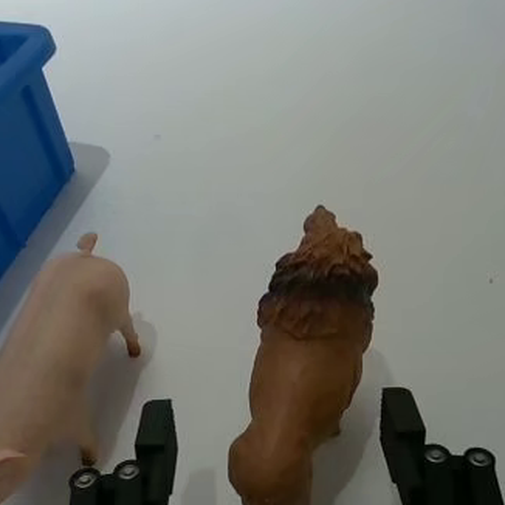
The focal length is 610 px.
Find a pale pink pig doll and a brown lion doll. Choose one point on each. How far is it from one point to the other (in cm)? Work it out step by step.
Pale pink pig doll: pixel (47, 367), depth ≈ 18.1 cm
Brown lion doll: pixel (304, 352), depth ≈ 16.6 cm
Difference across the image ≈ 7.5 cm
Depth difference = 18.1 - 16.6 = 1.5 cm
Total distance = √(difference across the image² + depth difference²) = √(7.5² + 1.5²) = 7.6 cm
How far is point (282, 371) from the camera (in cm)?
16.4
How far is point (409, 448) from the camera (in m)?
0.154
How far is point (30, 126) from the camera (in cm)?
26.9
